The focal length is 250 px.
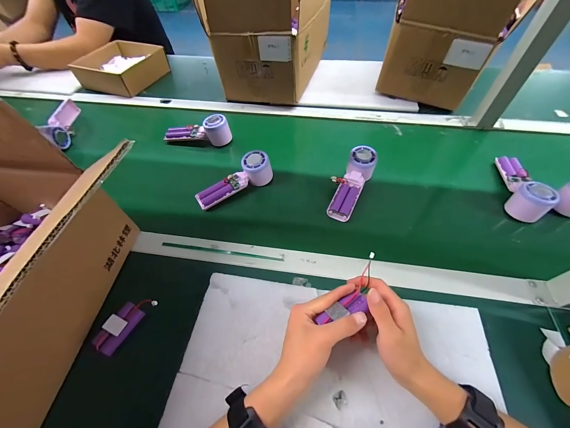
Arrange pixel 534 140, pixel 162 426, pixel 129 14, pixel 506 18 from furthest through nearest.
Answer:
1. pixel 129 14
2. pixel 534 140
3. pixel 506 18
4. pixel 162 426

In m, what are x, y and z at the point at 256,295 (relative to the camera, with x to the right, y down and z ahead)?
(-0.044, 0.126, 0.396)

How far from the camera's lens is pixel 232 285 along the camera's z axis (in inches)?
15.89

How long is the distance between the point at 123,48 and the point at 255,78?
21.64 inches

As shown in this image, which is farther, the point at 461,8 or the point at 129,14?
the point at 129,14

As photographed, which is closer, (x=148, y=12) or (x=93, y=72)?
(x=93, y=72)

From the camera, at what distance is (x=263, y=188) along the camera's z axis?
0.574 m

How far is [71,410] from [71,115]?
700 mm

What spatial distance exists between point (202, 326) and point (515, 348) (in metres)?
0.433

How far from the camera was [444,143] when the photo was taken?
0.687 m

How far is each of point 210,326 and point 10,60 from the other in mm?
1185

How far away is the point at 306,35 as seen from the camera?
24.10 inches

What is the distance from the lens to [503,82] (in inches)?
21.59

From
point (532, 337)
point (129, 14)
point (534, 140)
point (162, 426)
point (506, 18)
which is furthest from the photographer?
point (129, 14)

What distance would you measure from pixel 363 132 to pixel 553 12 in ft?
1.402

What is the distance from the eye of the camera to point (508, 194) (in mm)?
497

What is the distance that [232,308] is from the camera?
0.382 m

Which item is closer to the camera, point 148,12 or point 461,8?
point 461,8

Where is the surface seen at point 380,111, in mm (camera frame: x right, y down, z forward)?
(258, -277, 688)

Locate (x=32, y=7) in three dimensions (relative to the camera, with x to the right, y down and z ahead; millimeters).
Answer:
(-934, -761, 941)

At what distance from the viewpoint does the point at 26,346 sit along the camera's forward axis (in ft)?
0.918

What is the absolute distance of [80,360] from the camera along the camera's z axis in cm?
35.7

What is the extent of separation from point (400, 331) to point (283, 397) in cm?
14.6
